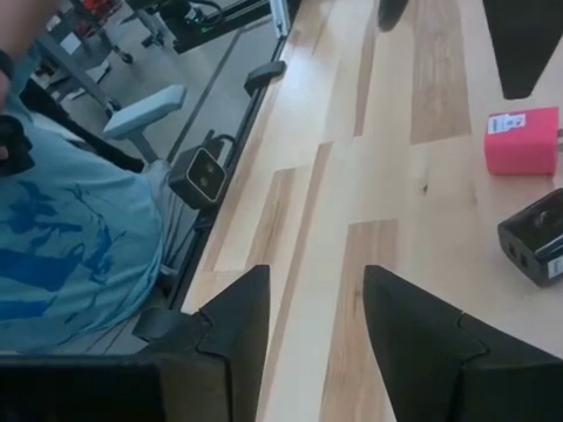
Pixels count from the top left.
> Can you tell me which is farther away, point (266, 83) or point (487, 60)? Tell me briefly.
Looks like point (266, 83).
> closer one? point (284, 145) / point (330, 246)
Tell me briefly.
Closer: point (330, 246)
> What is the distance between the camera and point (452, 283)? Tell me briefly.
Its depth is about 22.8 cm.
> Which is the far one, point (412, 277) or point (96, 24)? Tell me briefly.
Point (96, 24) is more distant.
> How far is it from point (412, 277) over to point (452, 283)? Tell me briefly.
The distance is about 2.4 cm.
